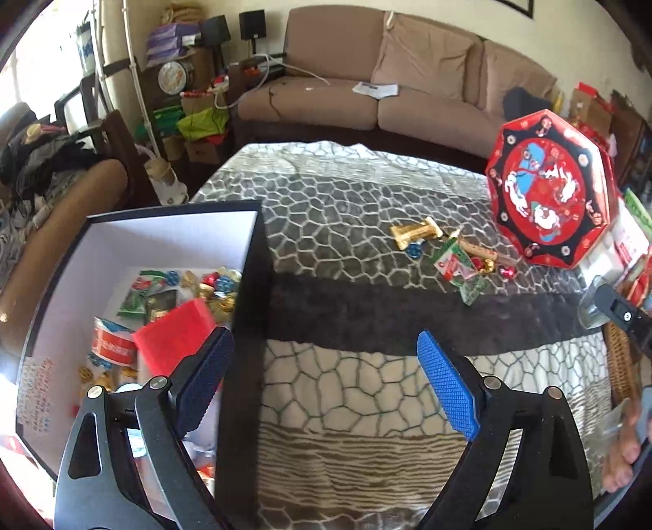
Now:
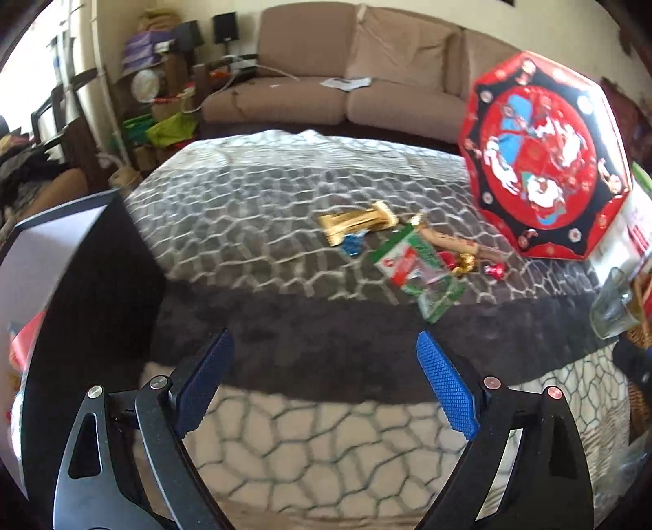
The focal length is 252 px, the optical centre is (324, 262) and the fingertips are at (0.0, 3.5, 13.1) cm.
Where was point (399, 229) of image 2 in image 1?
[444, 240]
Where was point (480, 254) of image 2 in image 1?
[498, 260]
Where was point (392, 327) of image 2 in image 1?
[445, 307]
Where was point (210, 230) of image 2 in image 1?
[300, 232]
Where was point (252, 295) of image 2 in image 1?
[350, 284]
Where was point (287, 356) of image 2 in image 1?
[382, 326]
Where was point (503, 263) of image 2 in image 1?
[513, 267]
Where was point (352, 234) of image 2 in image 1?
[414, 242]
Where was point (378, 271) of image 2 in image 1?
[434, 270]
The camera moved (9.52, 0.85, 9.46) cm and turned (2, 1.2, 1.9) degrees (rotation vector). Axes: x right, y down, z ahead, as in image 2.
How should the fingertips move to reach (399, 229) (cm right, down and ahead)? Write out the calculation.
Same point in image 1: (444, 240)
Lens distortion: too large to triangulate
Estimated depth: about 28.1 cm
Right of the camera: about 8.7 cm
Down from the camera: about -3.8 cm
From the fingertips = (right, down, depth) - fingertips = (8.7, -3.8, 28.1) - (0.0, 3.5, 13.1) = (8.7, -7.3, 15.0) cm
Between the fingers? no
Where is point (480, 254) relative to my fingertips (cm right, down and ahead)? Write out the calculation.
Same point in image 1: (498, 260)
Lens distortion: too large to triangulate
Estimated depth: about 24.9 cm
Right of the camera: about 17.9 cm
Down from the camera: about -1.0 cm
From the fingertips = (right, down, depth) - fingertips = (17.9, -1.0, 24.9) - (0.0, 3.5, 13.1) = (17.9, -4.5, 11.8) cm
Between the fingers? no
